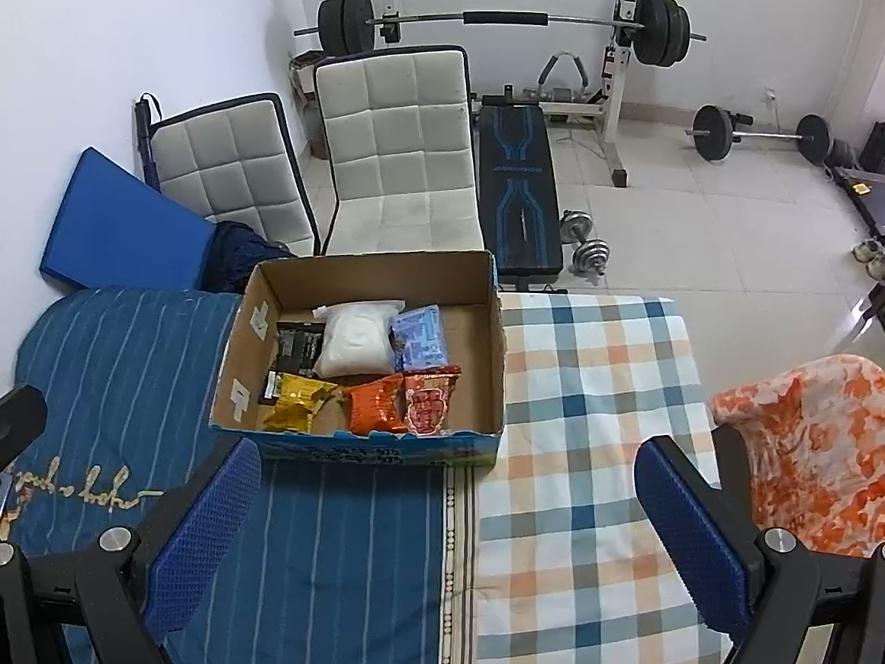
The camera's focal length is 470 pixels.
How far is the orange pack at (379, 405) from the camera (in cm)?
58.1
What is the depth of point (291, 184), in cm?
111.2
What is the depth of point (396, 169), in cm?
126.1
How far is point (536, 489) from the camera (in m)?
0.522
